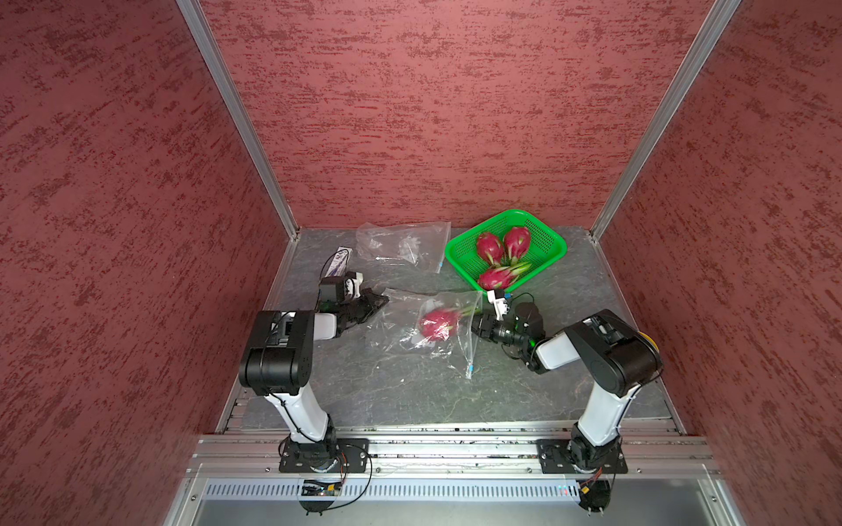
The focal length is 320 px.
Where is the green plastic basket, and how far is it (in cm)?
(547, 246), 113.0 cm
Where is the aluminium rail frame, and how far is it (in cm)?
(422, 450), 77.2 cm
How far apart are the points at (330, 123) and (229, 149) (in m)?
0.288
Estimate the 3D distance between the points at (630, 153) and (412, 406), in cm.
101.3
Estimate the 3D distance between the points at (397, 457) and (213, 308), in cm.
60.2
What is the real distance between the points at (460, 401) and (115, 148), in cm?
90.0
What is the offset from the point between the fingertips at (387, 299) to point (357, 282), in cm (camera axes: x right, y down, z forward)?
-8.4, -5.6, -4.0
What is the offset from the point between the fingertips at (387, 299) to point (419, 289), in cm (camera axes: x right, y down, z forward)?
9.2, -2.4, 9.3
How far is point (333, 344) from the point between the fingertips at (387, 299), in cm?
20.6
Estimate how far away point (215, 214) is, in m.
0.824
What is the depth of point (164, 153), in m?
0.668
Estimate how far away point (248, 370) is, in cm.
48.6
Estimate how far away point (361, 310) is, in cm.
86.9
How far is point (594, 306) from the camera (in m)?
1.032
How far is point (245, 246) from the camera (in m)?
0.961
